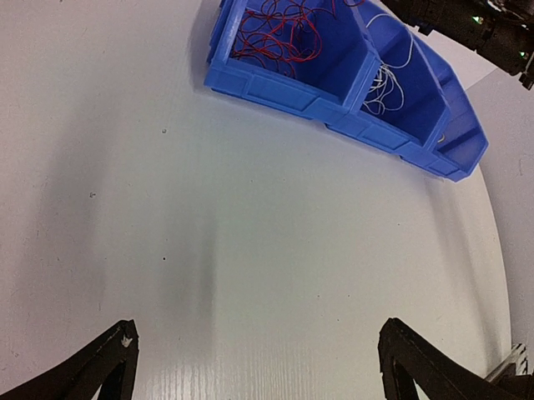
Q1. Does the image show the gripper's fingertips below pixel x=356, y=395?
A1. No.

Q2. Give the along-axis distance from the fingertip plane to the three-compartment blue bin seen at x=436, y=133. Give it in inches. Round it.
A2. Around 11 inches.

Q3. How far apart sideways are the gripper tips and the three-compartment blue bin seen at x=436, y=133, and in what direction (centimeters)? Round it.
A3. Right 24 centimeters.

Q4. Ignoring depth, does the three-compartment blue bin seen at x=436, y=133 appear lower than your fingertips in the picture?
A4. No.

